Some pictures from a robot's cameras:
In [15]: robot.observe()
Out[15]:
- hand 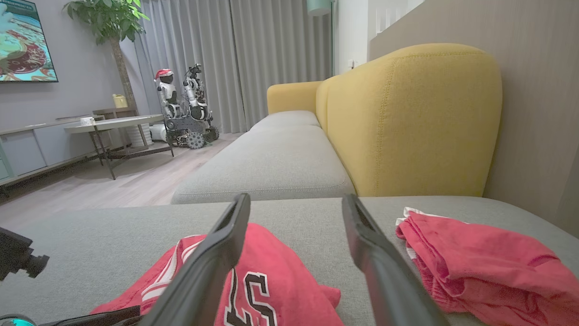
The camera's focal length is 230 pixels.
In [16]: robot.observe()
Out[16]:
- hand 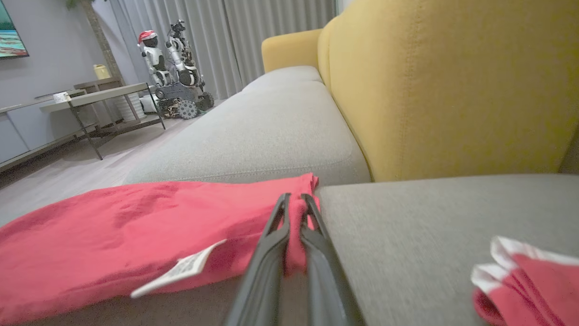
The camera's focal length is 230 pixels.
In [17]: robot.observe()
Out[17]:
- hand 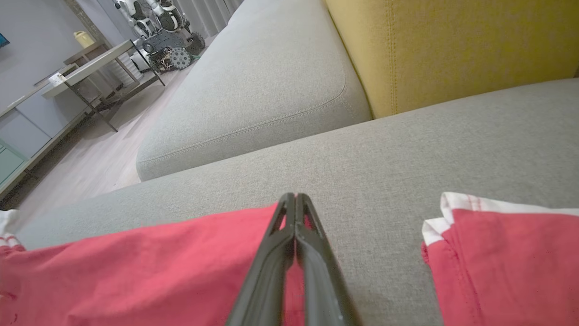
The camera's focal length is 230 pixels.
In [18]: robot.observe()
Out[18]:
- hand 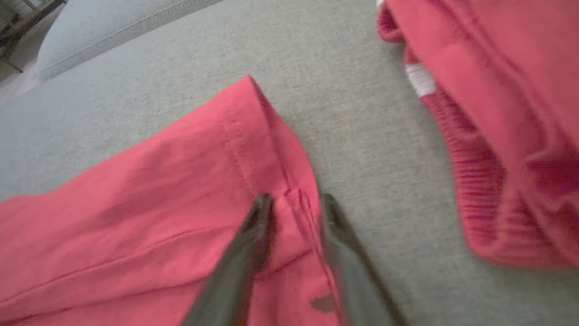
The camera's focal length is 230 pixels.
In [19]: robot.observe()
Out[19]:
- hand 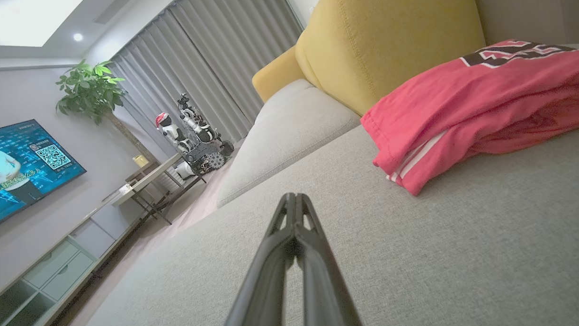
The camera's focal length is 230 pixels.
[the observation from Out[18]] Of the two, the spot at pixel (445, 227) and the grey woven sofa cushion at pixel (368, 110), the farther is the grey woven sofa cushion at pixel (368, 110).
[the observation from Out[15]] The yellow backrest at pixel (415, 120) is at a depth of 21.1 inches.
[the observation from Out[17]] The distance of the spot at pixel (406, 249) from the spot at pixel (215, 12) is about 146.3 inches.
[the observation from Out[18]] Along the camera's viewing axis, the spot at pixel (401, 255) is 3.3 inches out.
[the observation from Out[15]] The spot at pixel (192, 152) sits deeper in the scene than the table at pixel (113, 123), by 29.3 inches.
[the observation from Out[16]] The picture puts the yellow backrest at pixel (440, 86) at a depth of 13.2 inches.
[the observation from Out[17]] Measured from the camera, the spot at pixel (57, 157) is 79.9 inches away.
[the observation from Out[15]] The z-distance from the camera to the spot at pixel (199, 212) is 18.2 inches.
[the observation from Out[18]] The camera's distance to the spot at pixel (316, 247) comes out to 3.5 inches.
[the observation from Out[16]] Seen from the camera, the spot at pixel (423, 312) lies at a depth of 5.4 inches.
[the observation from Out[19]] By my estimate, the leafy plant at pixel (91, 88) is 111.9 inches from the camera.
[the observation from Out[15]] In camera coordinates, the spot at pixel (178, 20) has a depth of 136.4 inches.
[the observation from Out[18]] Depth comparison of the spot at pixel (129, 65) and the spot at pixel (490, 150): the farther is the spot at pixel (129, 65).
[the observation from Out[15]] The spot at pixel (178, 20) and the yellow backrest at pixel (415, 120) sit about 156.6 inches from each other.
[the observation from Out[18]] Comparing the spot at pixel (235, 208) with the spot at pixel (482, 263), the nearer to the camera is the spot at pixel (482, 263).
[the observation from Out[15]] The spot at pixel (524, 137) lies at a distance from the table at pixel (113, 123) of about 96.6 inches.
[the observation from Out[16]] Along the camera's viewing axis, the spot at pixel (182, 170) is 19.9 inches out.
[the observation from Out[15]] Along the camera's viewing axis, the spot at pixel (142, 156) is 104.3 inches out.
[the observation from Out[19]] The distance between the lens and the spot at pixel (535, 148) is 8.0 inches.
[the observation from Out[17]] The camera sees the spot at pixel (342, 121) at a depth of 18.3 inches.
